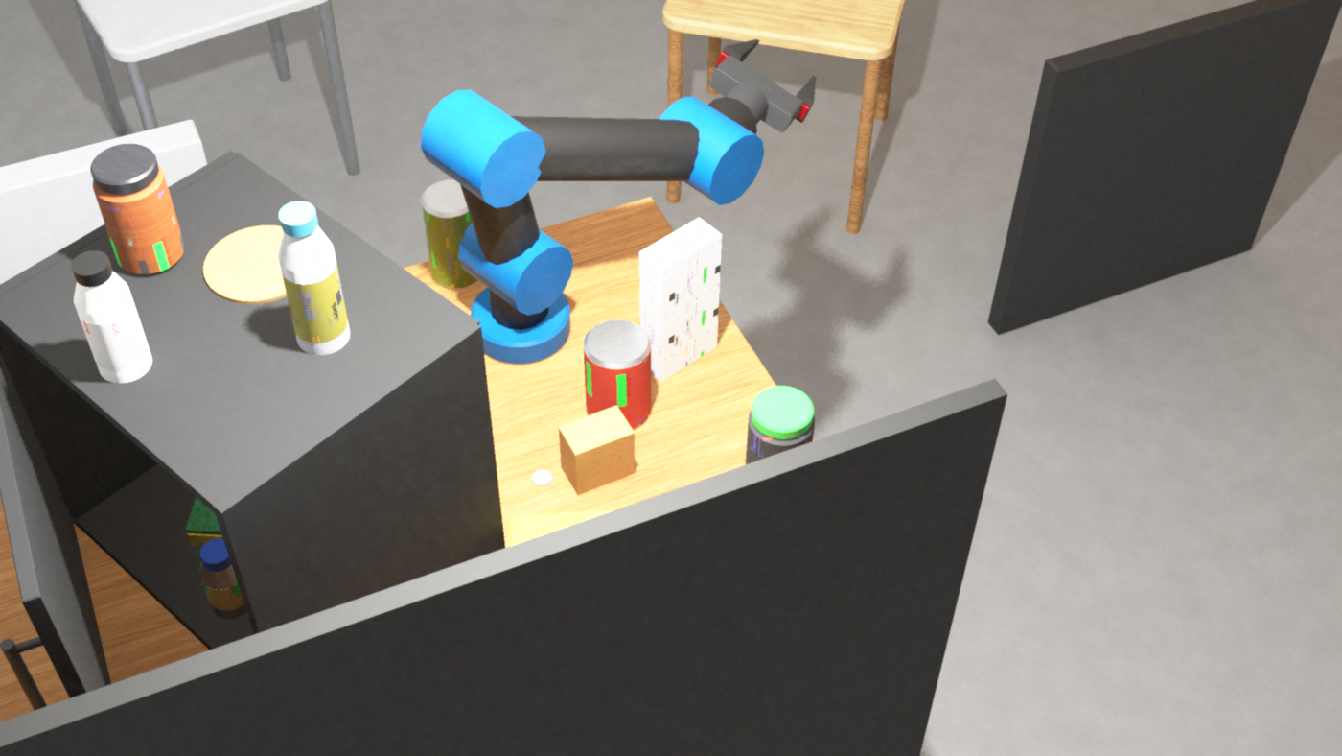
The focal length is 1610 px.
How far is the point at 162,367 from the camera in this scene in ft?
4.629

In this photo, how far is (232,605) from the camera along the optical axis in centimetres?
159.8

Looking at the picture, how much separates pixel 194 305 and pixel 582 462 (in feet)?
1.455

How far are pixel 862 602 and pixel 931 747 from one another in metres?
1.080

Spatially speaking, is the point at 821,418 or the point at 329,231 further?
the point at 821,418

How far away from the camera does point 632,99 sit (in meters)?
3.598

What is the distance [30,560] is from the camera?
49.98 inches

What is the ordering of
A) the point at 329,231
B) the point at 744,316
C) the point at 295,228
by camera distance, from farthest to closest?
the point at 744,316 → the point at 329,231 → the point at 295,228

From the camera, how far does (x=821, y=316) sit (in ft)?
10.303

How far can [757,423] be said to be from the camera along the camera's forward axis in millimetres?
1660

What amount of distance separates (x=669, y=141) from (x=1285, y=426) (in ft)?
5.528

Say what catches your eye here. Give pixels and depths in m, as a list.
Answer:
- can [446, 232]: 1.882 m
- coin [542, 478]: 1.752 m

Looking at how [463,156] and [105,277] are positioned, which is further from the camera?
[463,156]

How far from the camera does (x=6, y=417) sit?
139.4 centimetres

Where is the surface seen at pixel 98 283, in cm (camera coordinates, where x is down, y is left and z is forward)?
(-7.8, 47.1, 132.3)

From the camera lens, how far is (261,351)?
1.425 meters

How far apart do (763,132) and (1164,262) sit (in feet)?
2.950

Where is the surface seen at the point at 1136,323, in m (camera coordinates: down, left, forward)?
(-0.105, -0.906, 3.134)
